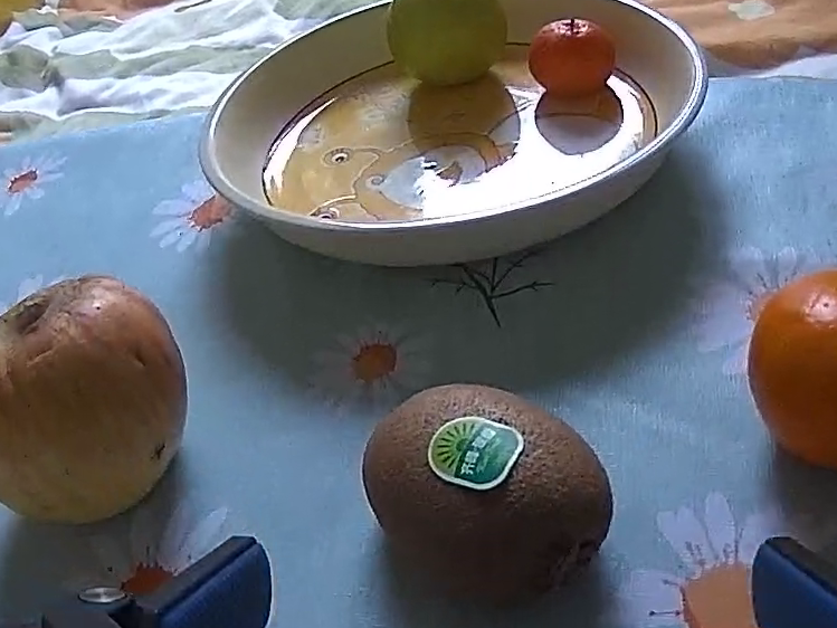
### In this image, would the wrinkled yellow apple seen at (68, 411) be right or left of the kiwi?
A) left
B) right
A

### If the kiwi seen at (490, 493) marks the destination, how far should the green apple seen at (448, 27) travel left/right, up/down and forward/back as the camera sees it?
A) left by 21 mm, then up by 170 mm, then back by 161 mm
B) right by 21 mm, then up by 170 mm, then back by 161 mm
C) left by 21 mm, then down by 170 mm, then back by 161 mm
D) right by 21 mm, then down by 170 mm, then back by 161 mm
D

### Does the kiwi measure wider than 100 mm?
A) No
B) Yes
A

